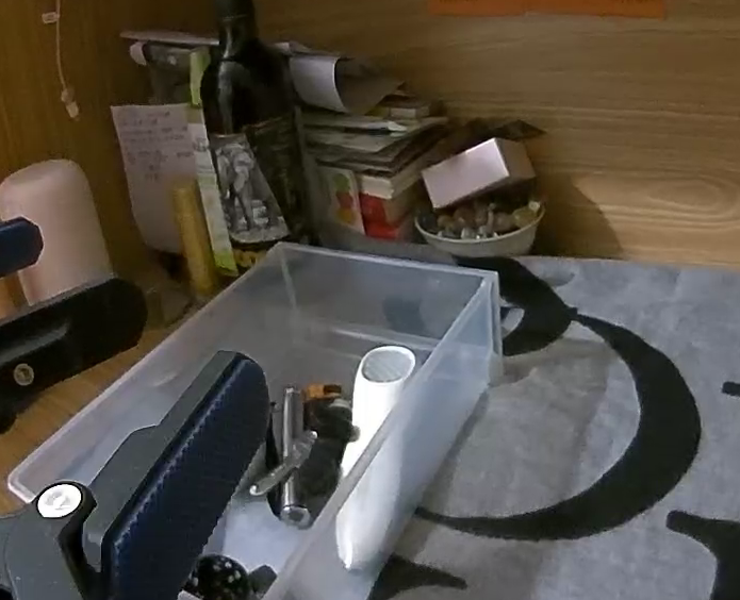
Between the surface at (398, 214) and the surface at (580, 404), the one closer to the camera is the surface at (580, 404).
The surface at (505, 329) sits 0.465 metres from the camera.
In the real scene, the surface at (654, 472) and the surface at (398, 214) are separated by 0.304 metres, point to point.
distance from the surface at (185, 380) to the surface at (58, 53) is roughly 0.323 metres
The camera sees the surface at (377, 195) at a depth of 0.534 metres.
